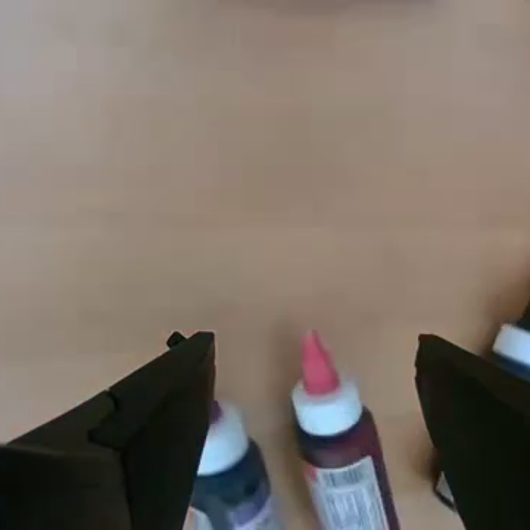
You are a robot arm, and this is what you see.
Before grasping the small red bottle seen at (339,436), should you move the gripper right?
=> Yes
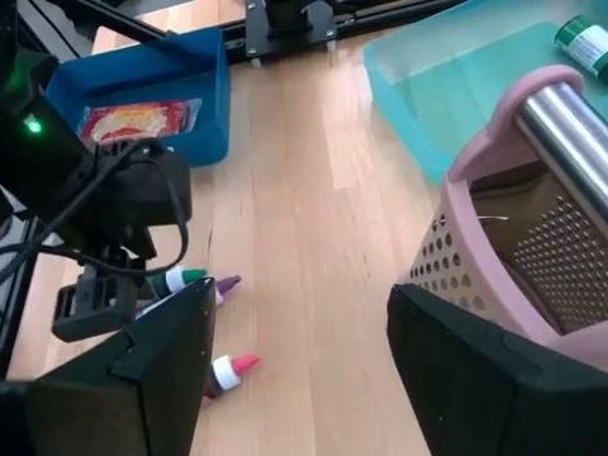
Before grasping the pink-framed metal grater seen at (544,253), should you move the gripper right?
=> Yes
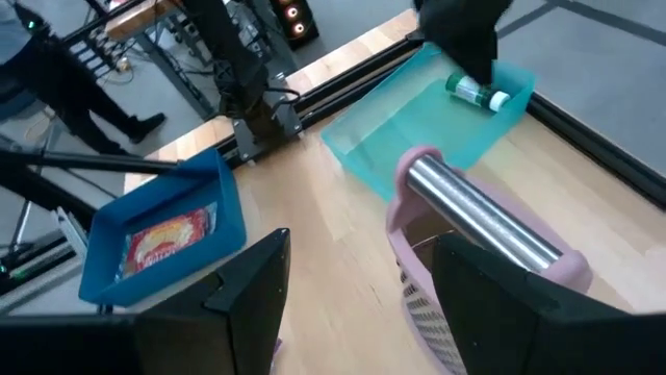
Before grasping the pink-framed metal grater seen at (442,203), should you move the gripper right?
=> Yes
